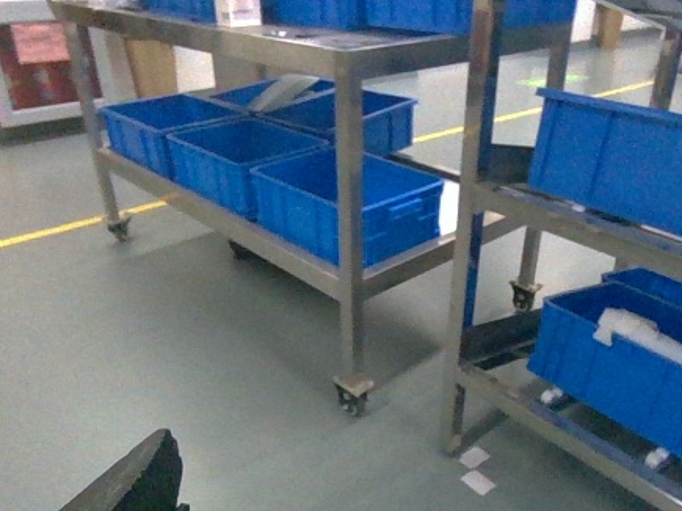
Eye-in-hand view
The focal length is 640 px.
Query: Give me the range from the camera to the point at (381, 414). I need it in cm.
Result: 161.8 cm.
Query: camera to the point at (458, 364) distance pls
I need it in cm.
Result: 133.5 cm.
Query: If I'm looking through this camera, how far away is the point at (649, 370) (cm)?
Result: 110.7 cm.
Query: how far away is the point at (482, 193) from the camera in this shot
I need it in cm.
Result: 115.5 cm.
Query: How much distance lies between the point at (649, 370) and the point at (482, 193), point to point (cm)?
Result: 44.9 cm.
